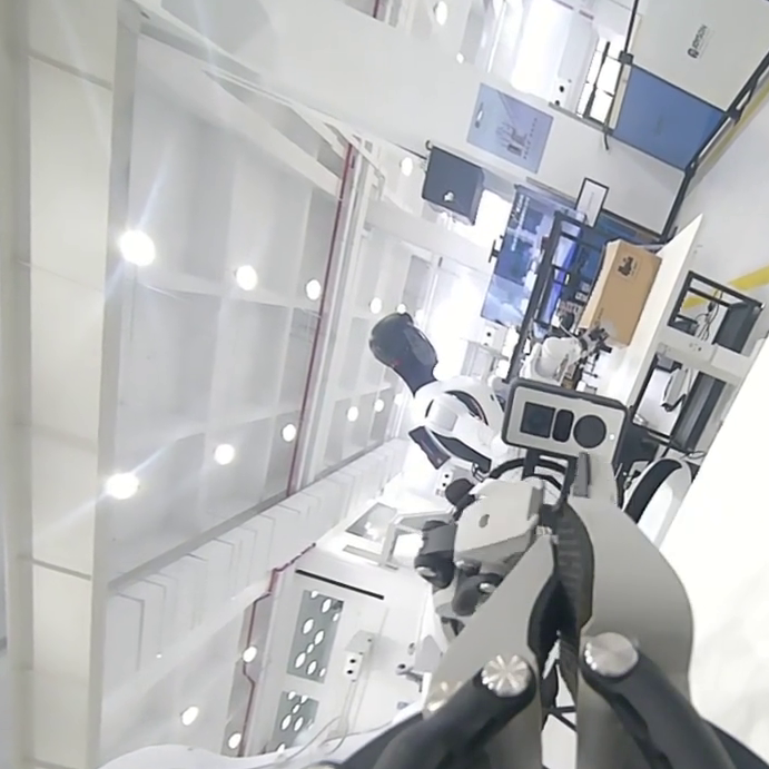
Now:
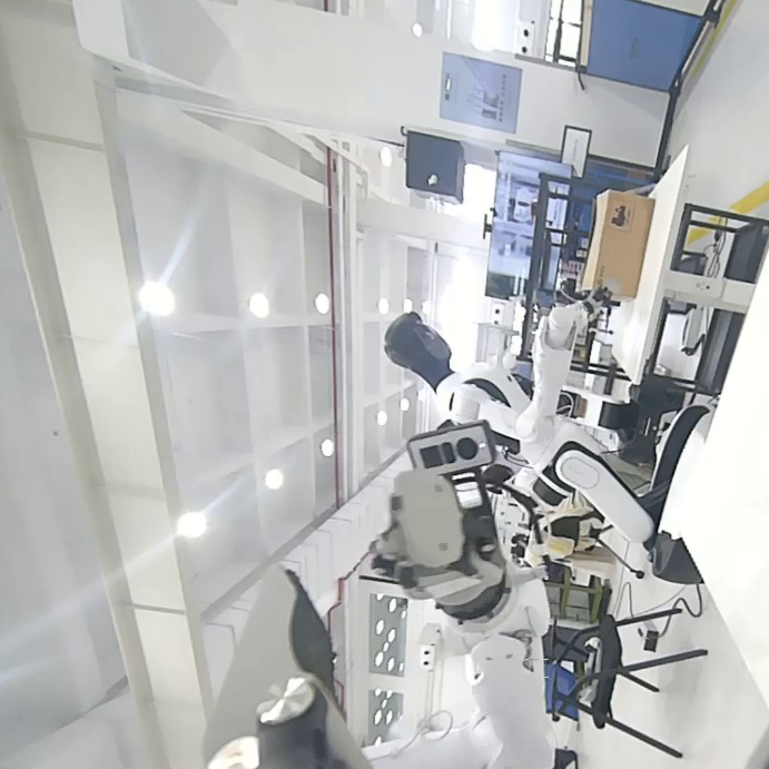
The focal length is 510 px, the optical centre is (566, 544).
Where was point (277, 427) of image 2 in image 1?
[239, 403]
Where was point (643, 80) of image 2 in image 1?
[663, 155]
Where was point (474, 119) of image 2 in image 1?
[499, 151]
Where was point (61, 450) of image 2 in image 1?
out of view
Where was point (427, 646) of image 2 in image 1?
[355, 654]
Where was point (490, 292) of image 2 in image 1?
[485, 314]
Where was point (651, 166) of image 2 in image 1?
[658, 232]
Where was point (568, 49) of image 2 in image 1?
[598, 112]
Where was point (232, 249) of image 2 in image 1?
[229, 216]
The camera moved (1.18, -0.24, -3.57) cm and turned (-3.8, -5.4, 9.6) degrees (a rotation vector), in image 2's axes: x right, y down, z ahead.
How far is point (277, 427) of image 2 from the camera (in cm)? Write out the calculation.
Match in image 1: (239, 403)
Lens distortion: too large to triangulate
Depth ~ 459.8 cm
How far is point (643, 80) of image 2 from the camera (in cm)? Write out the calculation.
Match in image 1: (663, 155)
Lens distortion: small
With the camera's turn undone = (663, 155) rotated by (3.8, 5.4, -9.6) degrees = (646, 75)
Disparity in y = 75 - 80 = -5 px, too small to triangulate
Depth ~ 394.4 cm
